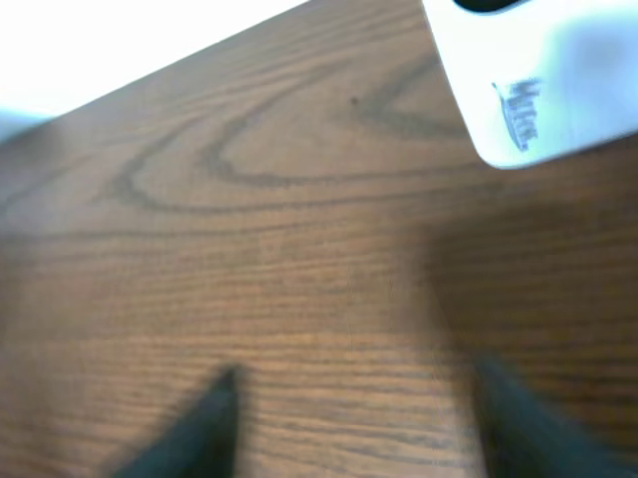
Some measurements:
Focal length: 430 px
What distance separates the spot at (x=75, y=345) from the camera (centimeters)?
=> Approximately 29.0 centimeters.
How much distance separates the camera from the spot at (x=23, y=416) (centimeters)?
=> Approximately 29.3 centimeters.
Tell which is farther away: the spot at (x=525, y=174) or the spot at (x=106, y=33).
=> The spot at (x=106, y=33).
